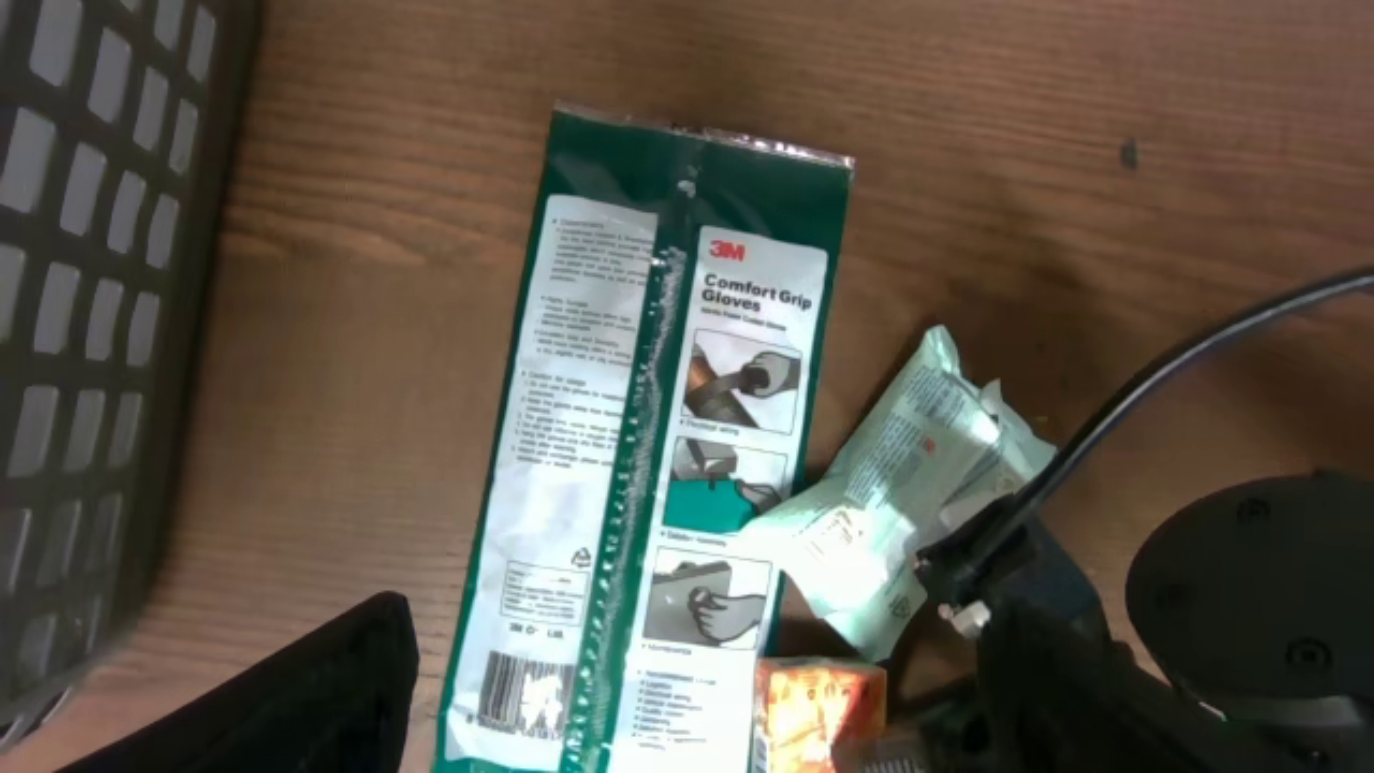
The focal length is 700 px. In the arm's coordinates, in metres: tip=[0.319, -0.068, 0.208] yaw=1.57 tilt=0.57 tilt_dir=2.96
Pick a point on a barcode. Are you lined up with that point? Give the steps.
Barcode: at (527, 686)
Where the gripper would land: (635, 516)
Offset right in the image: about -0.043 m
Offset up in the image: about -0.067 m
Image right, in the arm's axes = (cos(yaw), sin(yaw)) = (cos(1.57), sin(1.57)) = (0.001, 1.000)
Image up, in the arm's axes = (-sin(yaw), cos(yaw)) = (-1.000, 0.001)
Move = offset right * image right + offset up * image up = -0.043 * (0.001, 1.000) + (-0.067) * (-1.000, 0.001) = (0.067, -0.043) m
Goal = tip + move = (0.319, -0.068) + (0.067, -0.043) = (0.386, -0.111) m
Distance to move = sqrt(0.067^2 + (-0.043)^2) = 0.080 m
Lined up (within 0.02 m)? 0.080 >= 0.02, so no
